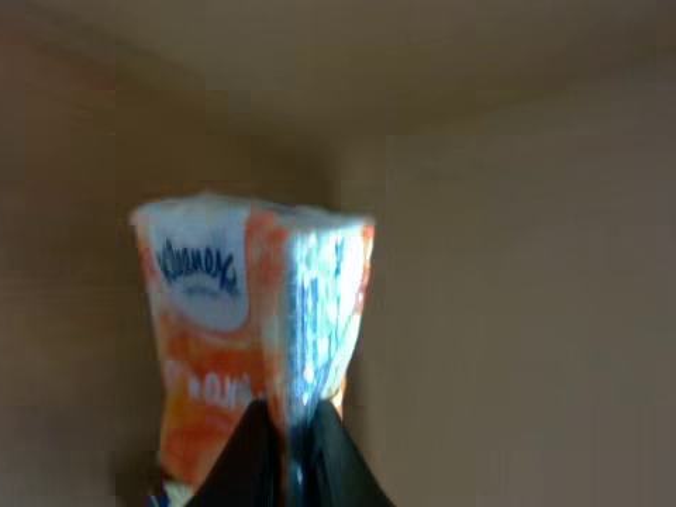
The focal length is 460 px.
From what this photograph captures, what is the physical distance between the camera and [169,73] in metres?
0.31

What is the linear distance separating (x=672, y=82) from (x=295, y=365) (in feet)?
1.51

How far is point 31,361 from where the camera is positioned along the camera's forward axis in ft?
0.66

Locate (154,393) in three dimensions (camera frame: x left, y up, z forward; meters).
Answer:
(0.111, -0.085, 0.266)

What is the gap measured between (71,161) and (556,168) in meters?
0.41

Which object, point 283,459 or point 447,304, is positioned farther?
point 447,304

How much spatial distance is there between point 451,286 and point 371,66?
0.24 meters

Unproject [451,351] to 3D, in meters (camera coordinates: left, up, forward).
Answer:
(-0.116, -0.101, 0.487)

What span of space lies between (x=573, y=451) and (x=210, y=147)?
414mm

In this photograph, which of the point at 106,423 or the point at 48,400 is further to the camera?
the point at 106,423

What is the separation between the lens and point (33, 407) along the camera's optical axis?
201 mm

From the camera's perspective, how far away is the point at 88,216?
0.785ft

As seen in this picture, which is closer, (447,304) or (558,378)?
(558,378)

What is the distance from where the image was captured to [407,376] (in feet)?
1.66

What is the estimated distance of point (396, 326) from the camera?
0.51 meters

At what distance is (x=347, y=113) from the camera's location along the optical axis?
1.422 feet

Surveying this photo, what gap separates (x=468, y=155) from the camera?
47.5 cm
